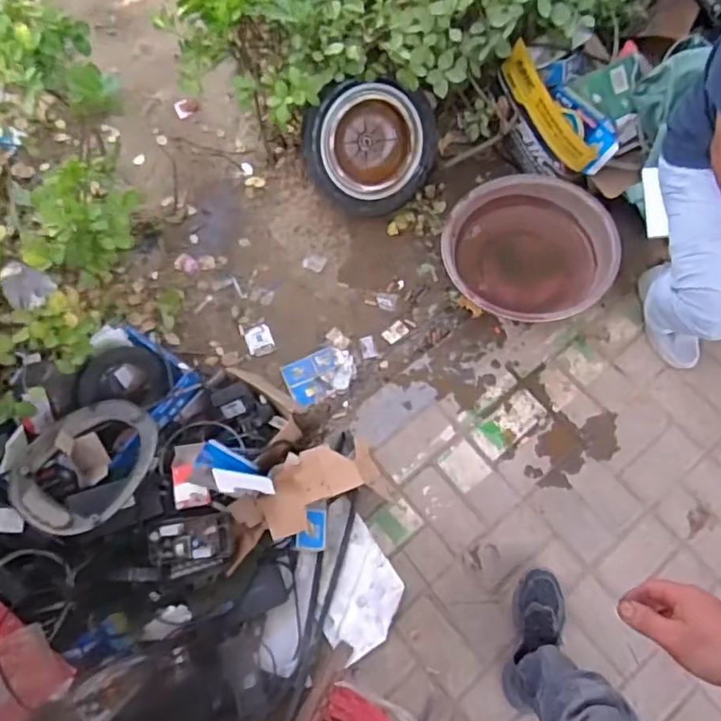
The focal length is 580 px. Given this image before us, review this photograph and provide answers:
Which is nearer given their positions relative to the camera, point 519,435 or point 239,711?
point 239,711

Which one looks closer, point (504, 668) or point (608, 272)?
point (504, 668)

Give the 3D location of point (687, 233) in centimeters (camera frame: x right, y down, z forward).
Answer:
(57.2, -22.1, 99.2)

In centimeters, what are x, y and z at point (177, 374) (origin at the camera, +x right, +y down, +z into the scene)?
(-37.5, 3.0, 120.2)

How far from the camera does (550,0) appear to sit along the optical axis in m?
1.127

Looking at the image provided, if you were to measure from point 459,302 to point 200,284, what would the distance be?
25.57 inches

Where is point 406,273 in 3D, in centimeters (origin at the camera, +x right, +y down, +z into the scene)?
(11.7, -21.8, 145.8)

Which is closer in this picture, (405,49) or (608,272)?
(405,49)

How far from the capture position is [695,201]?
1.005m

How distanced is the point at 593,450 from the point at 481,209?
2.032 feet

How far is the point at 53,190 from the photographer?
103.3 cm

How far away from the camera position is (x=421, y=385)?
1.344 m

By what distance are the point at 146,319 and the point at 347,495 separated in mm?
643

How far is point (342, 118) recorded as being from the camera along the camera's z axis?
137.3 cm

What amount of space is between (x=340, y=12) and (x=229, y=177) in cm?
56.4

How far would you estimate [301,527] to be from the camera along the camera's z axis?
1130 mm

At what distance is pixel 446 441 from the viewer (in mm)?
1278

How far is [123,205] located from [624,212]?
108.8 centimetres

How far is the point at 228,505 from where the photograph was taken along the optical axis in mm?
1132

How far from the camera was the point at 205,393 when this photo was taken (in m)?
1.253

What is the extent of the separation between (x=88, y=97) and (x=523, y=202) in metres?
0.931
